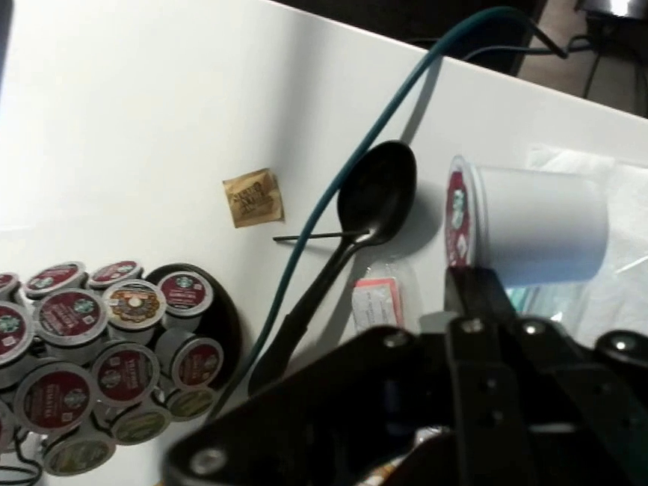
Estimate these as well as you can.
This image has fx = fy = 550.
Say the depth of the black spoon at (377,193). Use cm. 46.2 cm
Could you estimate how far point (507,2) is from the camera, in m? 1.240 m
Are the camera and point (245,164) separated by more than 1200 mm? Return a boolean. false
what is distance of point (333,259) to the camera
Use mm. 489 mm
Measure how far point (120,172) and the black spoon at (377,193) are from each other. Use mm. 338 mm
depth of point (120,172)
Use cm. 65.1 cm
